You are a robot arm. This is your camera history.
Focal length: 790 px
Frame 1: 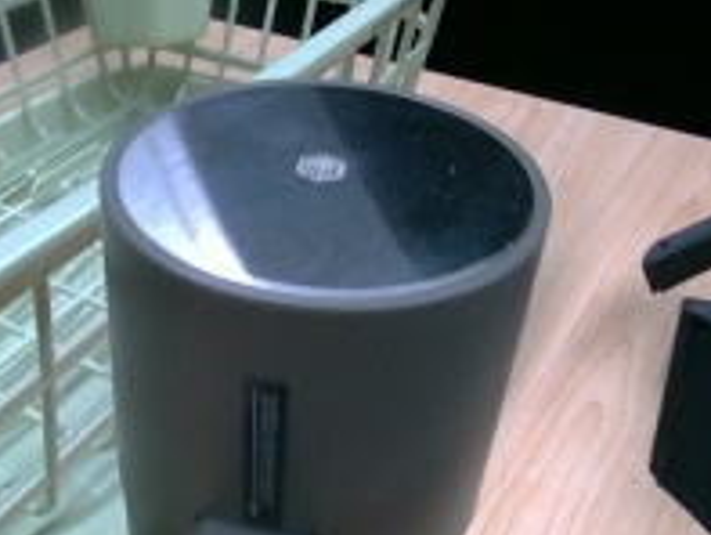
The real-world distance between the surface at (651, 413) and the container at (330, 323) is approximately 29.1 centimetres.
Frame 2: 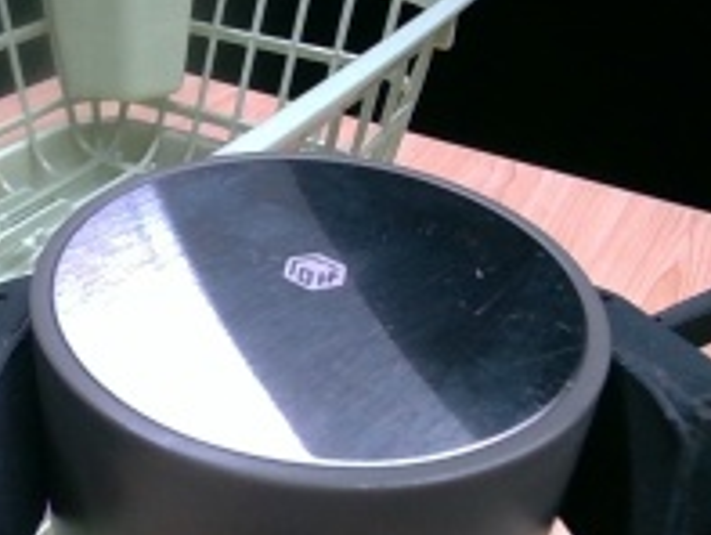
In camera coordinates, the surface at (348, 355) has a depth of 6.5 centimetres.
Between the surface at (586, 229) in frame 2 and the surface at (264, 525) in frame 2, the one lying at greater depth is the surface at (586, 229) in frame 2.
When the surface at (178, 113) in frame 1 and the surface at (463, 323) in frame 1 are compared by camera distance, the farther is the surface at (178, 113) in frame 1.
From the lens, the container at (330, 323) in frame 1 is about 8.2 centimetres away.
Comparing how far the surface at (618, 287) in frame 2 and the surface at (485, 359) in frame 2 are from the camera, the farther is the surface at (618, 287) in frame 2.
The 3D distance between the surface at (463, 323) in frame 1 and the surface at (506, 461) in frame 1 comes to 23.8 centimetres.
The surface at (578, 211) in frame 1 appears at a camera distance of 46.2 centimetres.
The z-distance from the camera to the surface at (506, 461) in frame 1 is 31.3 centimetres.
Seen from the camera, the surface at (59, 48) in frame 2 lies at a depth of 38.0 centimetres.
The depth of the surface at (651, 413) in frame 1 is 34.2 centimetres.
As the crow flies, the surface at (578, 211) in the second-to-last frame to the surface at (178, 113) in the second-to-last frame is 37.9 centimetres.
